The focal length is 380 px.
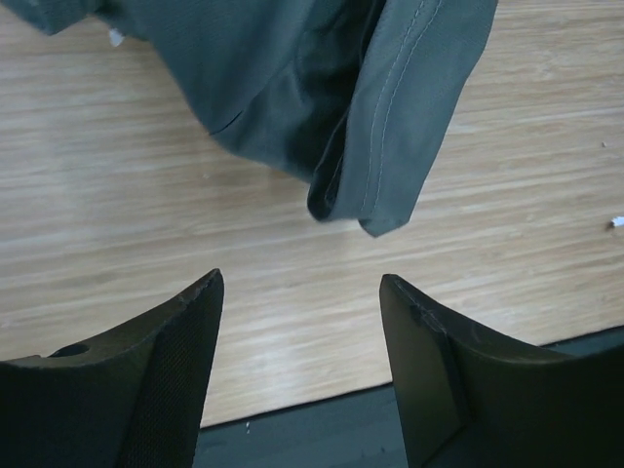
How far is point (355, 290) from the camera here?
217 millimetres

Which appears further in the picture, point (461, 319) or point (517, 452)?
point (461, 319)

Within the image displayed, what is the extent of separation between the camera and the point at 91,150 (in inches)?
6.09

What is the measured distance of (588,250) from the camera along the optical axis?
9.86 inches

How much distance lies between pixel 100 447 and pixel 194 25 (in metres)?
0.118

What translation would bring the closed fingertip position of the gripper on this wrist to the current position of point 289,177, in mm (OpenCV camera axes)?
(-8, -46, 31)

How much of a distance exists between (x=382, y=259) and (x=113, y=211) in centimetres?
13.6

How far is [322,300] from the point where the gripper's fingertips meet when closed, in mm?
68

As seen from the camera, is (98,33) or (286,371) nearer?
(98,33)

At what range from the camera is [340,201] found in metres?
0.149

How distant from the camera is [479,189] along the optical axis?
0.209m

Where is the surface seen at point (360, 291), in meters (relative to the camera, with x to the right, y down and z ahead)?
(0.027, 0.031, 0.218)

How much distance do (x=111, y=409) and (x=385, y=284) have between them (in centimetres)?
10.1

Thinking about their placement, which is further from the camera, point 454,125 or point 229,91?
point 454,125

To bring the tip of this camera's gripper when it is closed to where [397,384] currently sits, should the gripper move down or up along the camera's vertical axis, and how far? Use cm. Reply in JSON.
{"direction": "down", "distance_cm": 3.0}

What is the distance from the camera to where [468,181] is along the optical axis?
206mm

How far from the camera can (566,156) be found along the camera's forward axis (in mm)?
215

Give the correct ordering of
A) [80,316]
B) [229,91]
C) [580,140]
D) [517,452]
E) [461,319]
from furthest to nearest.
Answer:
[580,140], [80,316], [229,91], [461,319], [517,452]

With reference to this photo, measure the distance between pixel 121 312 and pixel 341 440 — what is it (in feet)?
0.568

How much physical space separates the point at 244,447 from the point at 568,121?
0.896ft

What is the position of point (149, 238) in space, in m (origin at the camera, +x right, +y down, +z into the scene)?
(-0.075, 0.001, 0.176)

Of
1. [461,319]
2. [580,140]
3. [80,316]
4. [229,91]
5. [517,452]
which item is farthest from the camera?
[580,140]

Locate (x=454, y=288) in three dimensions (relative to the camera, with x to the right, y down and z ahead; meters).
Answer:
(0.088, 0.032, 0.235)

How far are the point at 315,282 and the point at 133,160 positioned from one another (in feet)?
0.351

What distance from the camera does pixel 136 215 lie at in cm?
17.0

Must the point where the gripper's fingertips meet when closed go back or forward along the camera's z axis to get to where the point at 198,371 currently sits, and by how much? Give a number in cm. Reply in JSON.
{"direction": "back", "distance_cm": 3.3}

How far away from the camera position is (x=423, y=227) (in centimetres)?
21.1
